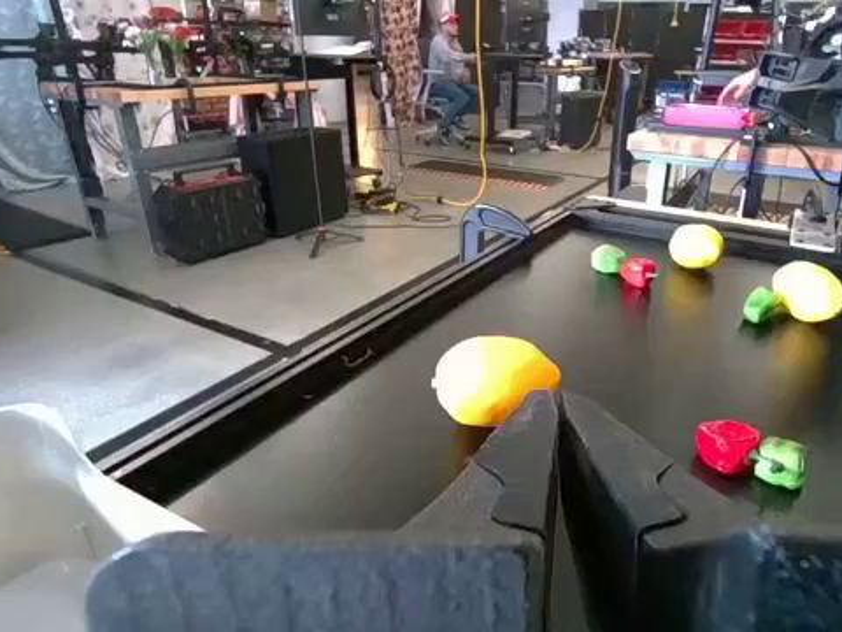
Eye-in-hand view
Query: If the gripper sweeps from the far left of the camera view to the far right, does it pass the red pepper at pixel 728,439 after or before passing its current position?
Result: After.
Query: Moving a pointer leftward across the image, is the yellow lemon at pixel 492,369 reached after the red pepper at pixel 728,439?
Result: Yes.
